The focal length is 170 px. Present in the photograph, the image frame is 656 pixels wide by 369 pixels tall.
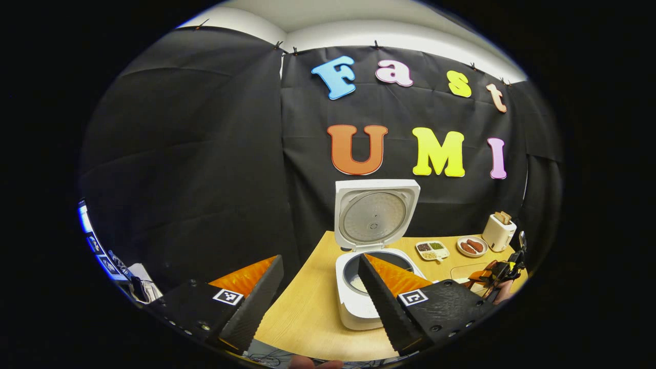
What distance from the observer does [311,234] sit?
94.4 centimetres

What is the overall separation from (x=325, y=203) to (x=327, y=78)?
80.7 centimetres

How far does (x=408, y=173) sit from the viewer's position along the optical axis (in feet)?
2.527

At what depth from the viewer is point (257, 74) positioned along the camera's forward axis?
597 mm

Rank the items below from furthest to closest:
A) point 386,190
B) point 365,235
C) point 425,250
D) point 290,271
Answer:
point 290,271 → point 425,250 → point 365,235 → point 386,190

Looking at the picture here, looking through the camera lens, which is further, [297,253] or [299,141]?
[297,253]

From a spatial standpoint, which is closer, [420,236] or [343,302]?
[343,302]

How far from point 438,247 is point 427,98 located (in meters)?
0.866

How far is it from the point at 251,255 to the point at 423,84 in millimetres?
1383

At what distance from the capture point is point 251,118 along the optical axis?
0.640 metres

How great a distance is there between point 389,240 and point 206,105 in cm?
86.0

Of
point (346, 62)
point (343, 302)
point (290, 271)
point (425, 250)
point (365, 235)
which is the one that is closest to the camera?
point (343, 302)

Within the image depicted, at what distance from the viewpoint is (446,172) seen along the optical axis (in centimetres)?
71.0

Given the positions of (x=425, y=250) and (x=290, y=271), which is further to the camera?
(x=290, y=271)

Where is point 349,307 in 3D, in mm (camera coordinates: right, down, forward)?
(42, 265, 230)

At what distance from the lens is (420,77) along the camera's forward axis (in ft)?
2.029

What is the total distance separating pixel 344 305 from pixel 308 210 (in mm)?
699

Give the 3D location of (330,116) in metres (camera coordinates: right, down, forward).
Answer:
(0.016, -0.417, 0.797)

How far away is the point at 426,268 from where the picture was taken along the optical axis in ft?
1.519

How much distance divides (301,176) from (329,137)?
280mm

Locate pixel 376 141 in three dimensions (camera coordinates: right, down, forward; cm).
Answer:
(25.1, -25.4, 77.6)

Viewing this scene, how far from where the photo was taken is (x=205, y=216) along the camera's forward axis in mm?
490

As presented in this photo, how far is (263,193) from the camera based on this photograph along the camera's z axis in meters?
0.740
